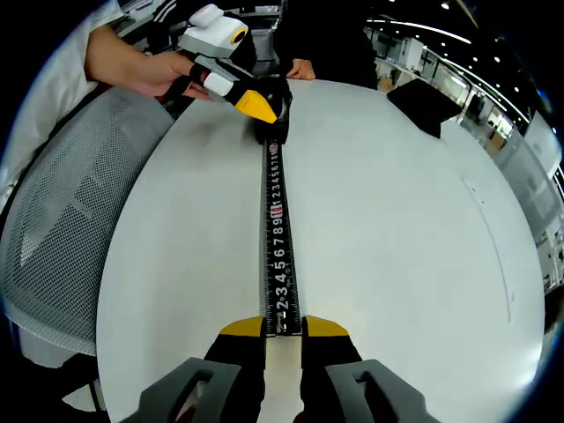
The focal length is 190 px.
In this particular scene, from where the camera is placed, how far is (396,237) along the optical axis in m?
0.17

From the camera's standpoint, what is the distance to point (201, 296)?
135mm

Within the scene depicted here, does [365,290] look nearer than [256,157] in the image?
Yes

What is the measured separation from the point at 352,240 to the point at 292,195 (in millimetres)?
76

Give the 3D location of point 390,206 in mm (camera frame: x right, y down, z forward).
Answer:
(122, -21, 189)

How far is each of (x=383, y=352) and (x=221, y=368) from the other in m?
0.14

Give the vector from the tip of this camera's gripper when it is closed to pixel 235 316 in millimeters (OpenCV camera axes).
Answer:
(-42, 10, 3)

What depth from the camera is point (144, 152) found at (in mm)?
240

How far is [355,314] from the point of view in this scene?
5.18 inches

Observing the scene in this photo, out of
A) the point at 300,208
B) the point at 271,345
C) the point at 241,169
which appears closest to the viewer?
the point at 271,345

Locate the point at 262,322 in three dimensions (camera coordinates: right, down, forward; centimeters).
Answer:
(-1.2, 5.3, 9.1)

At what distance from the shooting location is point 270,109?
0.19 m

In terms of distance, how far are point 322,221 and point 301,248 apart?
3.4 cm

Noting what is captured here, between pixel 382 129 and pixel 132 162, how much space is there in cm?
44.2

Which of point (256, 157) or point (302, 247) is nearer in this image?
point (302, 247)

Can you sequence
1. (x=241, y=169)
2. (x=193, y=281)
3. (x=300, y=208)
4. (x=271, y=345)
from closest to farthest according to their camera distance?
1. (x=271, y=345)
2. (x=193, y=281)
3. (x=300, y=208)
4. (x=241, y=169)

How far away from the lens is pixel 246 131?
0.25 metres

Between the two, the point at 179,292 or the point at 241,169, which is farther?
the point at 241,169

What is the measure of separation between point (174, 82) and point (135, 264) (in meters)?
0.24

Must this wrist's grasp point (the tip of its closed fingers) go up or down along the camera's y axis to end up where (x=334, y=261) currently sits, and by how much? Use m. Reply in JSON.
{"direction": "up", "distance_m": 0.030}

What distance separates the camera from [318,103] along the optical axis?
32.3 centimetres

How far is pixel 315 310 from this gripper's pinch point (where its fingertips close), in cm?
2.2

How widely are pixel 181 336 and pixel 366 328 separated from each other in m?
0.15

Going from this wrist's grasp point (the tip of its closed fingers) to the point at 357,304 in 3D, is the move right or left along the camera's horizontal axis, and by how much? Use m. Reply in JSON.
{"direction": "right", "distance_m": 0.056}

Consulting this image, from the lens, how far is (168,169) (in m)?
0.21

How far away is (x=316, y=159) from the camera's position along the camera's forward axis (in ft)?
0.73

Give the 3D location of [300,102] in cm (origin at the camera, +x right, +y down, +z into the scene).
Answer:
(3.1, -24.7, 31.9)
